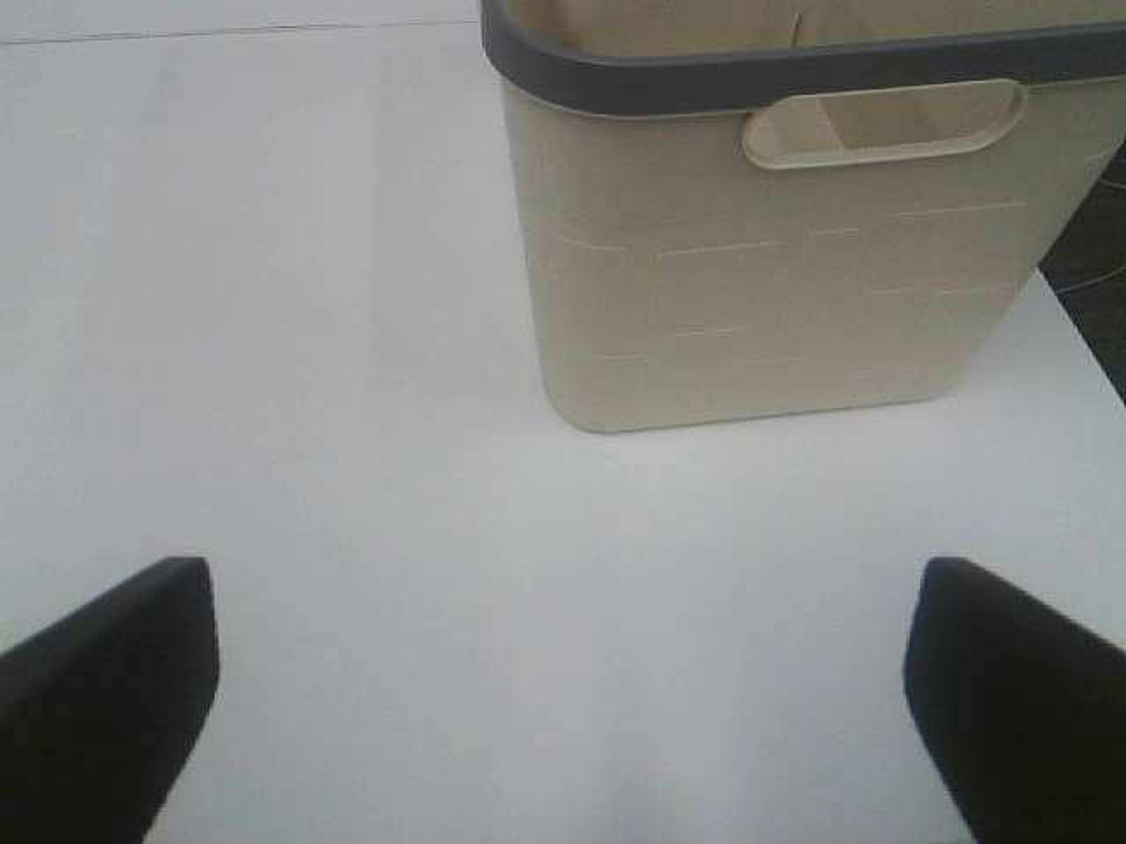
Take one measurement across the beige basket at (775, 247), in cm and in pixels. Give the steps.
Actual size ≈ 21.5 cm
Edges: (519, 216), (1072, 216)
Size in pixels = 1072 − 519 = 553 px
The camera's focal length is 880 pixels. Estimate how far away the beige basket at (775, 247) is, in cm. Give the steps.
Distance = focal length × actual size / size in pixels = 880 × 21.5 / 553 = 34.2 cm
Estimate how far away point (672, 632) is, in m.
0.37
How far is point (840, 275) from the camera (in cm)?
34.4
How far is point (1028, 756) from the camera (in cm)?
9.5
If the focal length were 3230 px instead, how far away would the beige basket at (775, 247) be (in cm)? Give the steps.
Distance = focal length × actual size / size in pixels = 3230 × 21.5 / 553 = 125.6 cm
